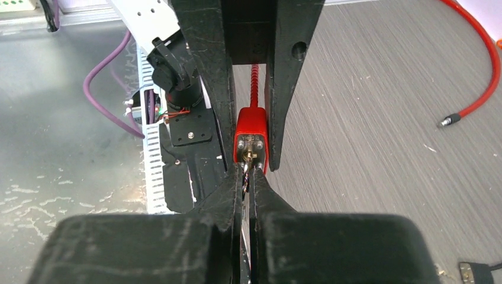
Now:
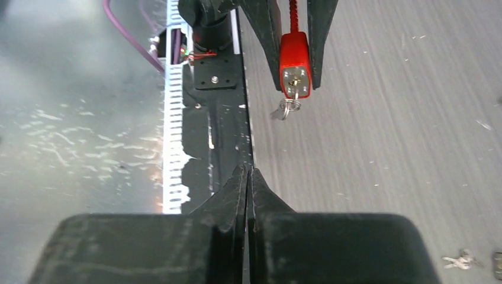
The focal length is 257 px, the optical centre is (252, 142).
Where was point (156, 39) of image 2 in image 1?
[130, 101]
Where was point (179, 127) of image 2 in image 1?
[160, 185]
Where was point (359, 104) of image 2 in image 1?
[324, 142]
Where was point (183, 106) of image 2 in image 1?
[163, 164]
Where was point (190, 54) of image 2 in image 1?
[165, 113]
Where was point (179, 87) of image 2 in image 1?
[157, 145]
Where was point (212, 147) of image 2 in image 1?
[194, 200]
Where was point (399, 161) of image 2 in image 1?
[366, 190]
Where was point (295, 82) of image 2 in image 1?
moved
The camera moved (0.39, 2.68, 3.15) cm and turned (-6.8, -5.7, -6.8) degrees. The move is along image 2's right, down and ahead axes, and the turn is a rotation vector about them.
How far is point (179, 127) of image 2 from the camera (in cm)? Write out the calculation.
Match in image 1: (160, 185)
Lens distortion: small
Without the rotation = (160, 185) rotated by (6.8, 5.7, 6.8) degrees = (186, 144)
Shift in y = 144 − 127 = 17 px
Pixels from centre = 144 − 142 = 2 px
Depth = (focal length × move down − pixels from centre × move ahead) / shift = (257 × 2.68 − 2 × 3.15) / 17 = (688.76 − 6.3) / 17 = 682.46 / 17 = 40.1 cm
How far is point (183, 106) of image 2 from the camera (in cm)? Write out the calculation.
Match in image 1: (163, 164)
Lens distortion: small
Without the rotation = (163, 164) rotated by (6.8, 5.7, 6.8) degrees = (191, 124)
Shift in y = 124 − 106 = 18 px
Pixels from centre = 124 − 142 = -18 px
Depth = (focal length × move down − pixels from centre × move ahead) / shift = (257 × 2.68 − (-18) × 3.15) / 18 = (688.76 − (-56.7)) / 18 = 745.46 / 18 = 41.4 cm
